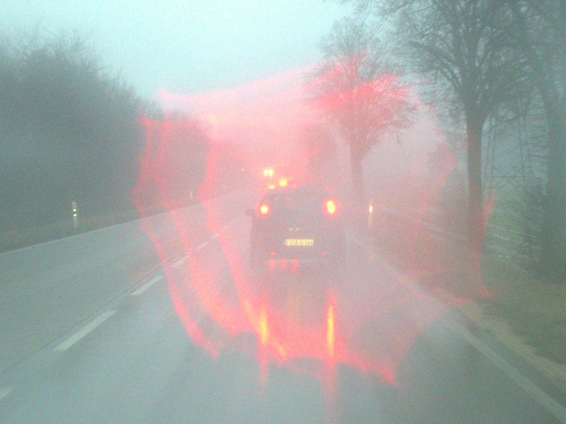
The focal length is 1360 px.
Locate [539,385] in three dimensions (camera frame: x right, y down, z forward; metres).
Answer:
(1.91, 1.28, 10.13)

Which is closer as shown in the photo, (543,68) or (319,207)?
(319,207)

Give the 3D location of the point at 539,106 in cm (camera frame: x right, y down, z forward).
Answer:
(594, -244, 3150)

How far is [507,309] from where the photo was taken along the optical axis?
17.2m

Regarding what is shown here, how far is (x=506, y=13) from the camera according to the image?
27.1 meters

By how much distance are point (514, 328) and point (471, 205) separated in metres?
24.5

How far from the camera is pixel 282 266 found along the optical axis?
73.6 feet

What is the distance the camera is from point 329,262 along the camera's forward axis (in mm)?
22463

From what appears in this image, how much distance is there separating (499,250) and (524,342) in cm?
2567

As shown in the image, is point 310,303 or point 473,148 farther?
point 473,148

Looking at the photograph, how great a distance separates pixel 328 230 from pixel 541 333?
29.2 feet

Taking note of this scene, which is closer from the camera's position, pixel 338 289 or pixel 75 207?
pixel 338 289

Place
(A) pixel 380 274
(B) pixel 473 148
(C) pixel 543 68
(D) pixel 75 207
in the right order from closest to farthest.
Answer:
(A) pixel 380 274 → (C) pixel 543 68 → (B) pixel 473 148 → (D) pixel 75 207

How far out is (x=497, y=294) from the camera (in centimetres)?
1851

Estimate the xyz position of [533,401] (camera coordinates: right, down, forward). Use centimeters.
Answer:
(179, 134, 974)

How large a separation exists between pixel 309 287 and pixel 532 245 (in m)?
6.85

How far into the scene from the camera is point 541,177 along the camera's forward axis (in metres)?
27.9

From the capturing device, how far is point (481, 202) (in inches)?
1520

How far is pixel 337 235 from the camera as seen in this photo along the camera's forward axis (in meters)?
22.5

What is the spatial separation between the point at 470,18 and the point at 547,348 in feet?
53.4

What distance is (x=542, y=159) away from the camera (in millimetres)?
27832

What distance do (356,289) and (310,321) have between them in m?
0.93

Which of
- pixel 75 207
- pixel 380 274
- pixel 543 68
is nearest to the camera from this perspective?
pixel 380 274
